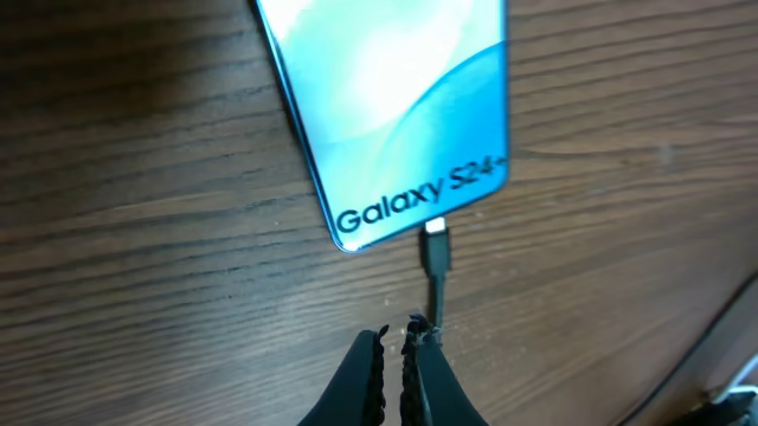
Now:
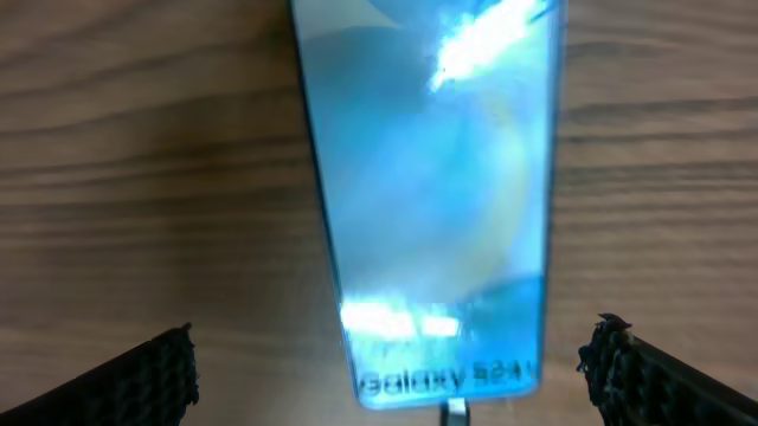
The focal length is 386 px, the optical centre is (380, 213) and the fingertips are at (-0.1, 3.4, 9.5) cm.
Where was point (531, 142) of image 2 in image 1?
out of view
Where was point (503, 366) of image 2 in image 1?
[478, 166]
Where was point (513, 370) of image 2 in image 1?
[484, 167]
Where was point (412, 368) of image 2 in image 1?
[390, 193]
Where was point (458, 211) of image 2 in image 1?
out of view
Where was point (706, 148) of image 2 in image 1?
out of view
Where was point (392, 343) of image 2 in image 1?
[364, 167]
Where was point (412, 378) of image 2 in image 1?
[391, 202]
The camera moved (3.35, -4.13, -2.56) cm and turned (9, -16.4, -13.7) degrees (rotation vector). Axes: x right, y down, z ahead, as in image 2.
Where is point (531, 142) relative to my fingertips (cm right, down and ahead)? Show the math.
Match in image 1: out of view, so can't triangulate
Depth ≈ 11.8 cm
Right of the camera = (x − centre x) × depth ÷ focal length = (531 − 380) × 11.8 ÷ 386 = 4.6 cm
Down from the camera = (y − centre y) × depth ÷ focal length = (142 − 213) × 11.8 ÷ 386 = -2.2 cm
From the fingertips = (right, down, depth) − fingertips = (4.6, -2.2, 11.8) − (-0.1, 3.4, 9.5) = (4.7, -5.6, 2.3) cm
Between the fingers? no
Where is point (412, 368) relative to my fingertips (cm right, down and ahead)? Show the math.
Match in image 1: (390, 193)
Lens distortion: small
Corrected for the turn = (390, 193) rotated by (-9, 16.4, 13.7) degrees = (501, 271)
Parallax in y = 271 − 368 = -97 px
Pixels from centre = 271 − 213 = 58 px
Depth = (focal length × move down − pixels from centre × move ahead) ÷ parallax = (386 × (-4.13) − 58 × (-2.56)) ÷ (-97) = (-1594.18 − (-148.48)) ÷ (-97) = -1445.7 ÷ (-97) = 14.9 cm
Right of the camera = (x − centre x) × depth ÷ focal length = (412 − 380) × 14.9 ÷ 386 = 1.2 cm
Down from the camera = (y − centre y) × depth ÷ focal length = (368 − 213) × 14.9 ÷ 386 = 6.0 cm
From the fingertips = (right, down, depth) − fingertips = (1.2, 6.0, 14.9) − (-0.1, 3.4, 9.5) = (1.3, 2.6, 5.4) cm
Between the fingers? no
